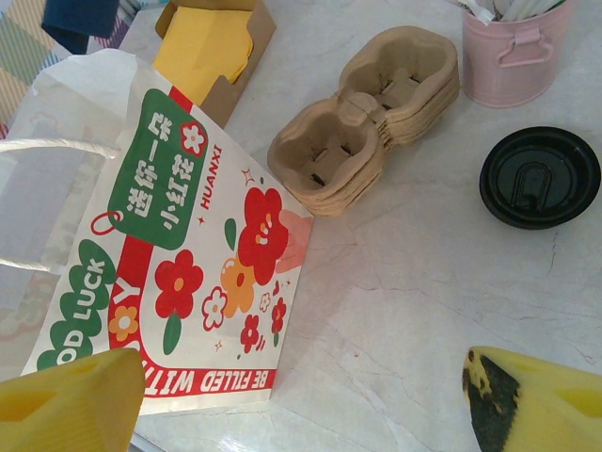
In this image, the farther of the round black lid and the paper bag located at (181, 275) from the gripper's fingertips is the round black lid.
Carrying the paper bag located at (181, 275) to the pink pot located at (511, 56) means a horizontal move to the right in the frame.
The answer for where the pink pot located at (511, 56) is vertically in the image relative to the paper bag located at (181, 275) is up.
